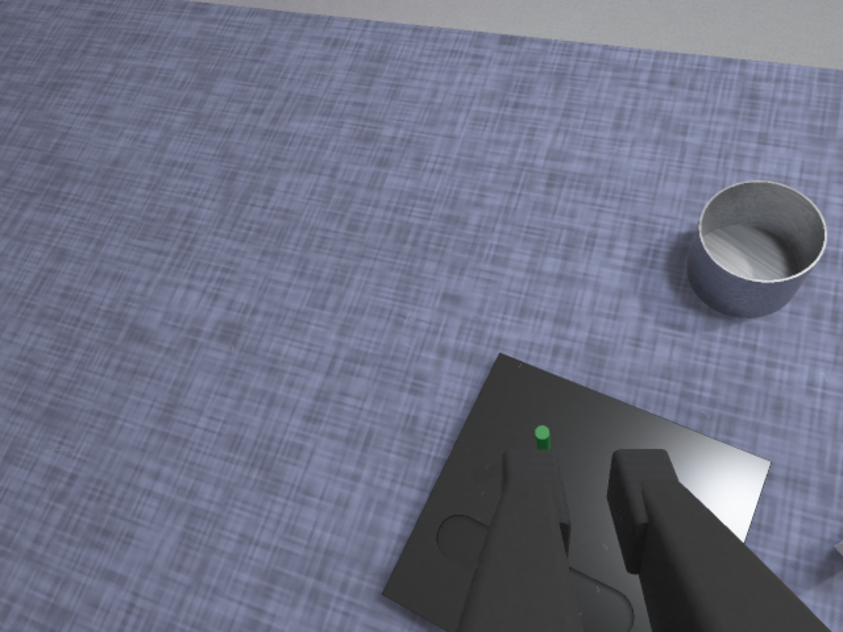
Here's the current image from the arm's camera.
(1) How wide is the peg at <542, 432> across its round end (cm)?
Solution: 0.7 centimeters.
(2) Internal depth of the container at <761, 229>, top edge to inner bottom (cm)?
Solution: 4.3 centimeters.
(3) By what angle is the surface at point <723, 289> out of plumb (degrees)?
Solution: 1 degree.
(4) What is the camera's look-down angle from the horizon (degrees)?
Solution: 63 degrees.
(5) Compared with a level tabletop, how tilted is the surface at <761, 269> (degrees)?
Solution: 0 degrees.
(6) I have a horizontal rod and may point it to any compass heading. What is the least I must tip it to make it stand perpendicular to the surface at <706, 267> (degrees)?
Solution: 0 degrees.
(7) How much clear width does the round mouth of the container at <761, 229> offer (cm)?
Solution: 5.9 centimeters.
